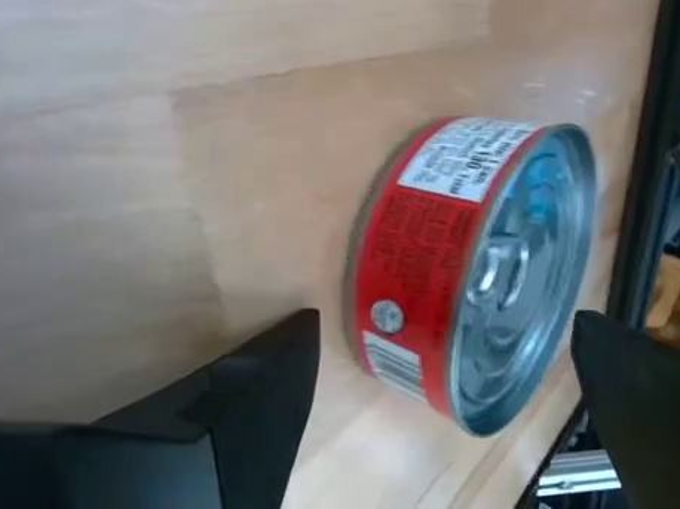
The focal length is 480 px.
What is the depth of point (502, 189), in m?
0.104
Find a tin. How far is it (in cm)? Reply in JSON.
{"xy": [468, 251], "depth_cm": 10.2}
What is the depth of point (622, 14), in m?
0.238
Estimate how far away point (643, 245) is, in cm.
35.6
